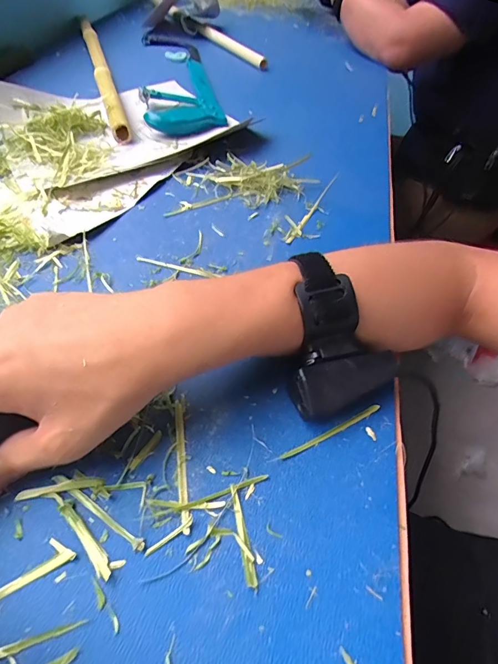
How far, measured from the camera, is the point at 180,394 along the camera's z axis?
0.907 ft

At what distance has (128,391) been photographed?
8.46 inches

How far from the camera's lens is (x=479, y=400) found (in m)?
1.163

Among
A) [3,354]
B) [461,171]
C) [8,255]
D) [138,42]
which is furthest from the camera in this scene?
[461,171]

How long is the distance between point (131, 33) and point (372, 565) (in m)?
0.964

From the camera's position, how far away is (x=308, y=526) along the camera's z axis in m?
0.229

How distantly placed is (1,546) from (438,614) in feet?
1.397

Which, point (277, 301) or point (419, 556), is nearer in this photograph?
point (277, 301)

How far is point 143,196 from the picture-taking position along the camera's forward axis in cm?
43.1

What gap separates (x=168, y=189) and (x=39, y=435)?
0.316 m

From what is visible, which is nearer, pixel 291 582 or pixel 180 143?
pixel 291 582

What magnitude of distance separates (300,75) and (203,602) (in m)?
0.797

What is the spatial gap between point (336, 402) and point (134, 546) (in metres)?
0.141

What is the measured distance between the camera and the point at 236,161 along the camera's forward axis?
1.593 ft

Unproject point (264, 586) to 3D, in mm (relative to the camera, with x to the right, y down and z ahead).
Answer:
(8, 130, 209)

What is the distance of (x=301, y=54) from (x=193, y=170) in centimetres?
44.2

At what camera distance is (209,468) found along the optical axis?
0.247 metres

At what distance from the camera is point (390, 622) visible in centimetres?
20.2

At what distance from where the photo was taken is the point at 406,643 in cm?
20.0

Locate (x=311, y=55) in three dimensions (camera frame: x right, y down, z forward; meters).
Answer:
(0.114, -0.502, 0.743)

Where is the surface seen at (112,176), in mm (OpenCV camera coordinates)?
(-146, -167, 438)

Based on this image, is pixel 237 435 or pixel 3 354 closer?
pixel 3 354

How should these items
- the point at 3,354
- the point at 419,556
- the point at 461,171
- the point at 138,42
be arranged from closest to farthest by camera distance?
the point at 3,354
the point at 419,556
the point at 138,42
the point at 461,171
